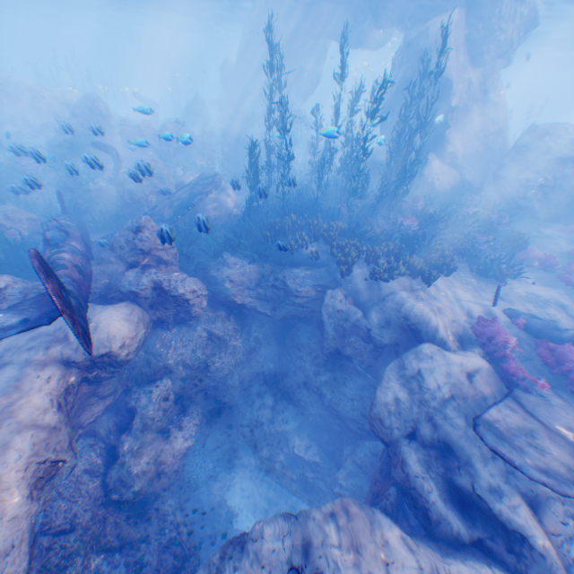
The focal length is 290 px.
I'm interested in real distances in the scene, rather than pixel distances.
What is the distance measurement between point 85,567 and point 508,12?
31.0 m

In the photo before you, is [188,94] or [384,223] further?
[188,94]

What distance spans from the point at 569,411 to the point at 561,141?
1935 centimetres

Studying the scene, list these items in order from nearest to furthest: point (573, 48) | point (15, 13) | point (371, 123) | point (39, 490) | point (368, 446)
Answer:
point (39, 490) → point (368, 446) → point (371, 123) → point (573, 48) → point (15, 13)

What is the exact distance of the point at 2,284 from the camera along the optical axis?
25.4ft

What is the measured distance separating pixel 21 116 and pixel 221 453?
30.8 m

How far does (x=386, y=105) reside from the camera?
69.6ft

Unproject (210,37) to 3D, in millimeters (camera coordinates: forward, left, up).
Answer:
(51375, 13727, 44712)

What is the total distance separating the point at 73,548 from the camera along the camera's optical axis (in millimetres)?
5992

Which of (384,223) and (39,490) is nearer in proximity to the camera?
(39,490)

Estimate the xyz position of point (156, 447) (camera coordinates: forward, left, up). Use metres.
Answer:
(8.56, 3.89, -4.80)

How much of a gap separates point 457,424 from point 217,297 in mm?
8256

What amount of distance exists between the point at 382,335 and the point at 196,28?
184ft

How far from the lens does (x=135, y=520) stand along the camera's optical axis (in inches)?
301

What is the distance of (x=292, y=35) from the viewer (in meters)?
25.0

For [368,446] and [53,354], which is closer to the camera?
[53,354]

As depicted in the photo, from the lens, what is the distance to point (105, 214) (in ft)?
49.6

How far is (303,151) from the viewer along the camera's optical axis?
105 ft

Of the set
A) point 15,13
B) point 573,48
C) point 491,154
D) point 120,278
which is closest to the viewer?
point 120,278

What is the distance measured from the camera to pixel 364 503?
19.4 ft

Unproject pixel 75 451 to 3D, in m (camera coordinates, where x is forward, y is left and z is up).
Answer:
(5.79, 4.26, -3.32)

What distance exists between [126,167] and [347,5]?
1965 centimetres

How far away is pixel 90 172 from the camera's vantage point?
19.8 m
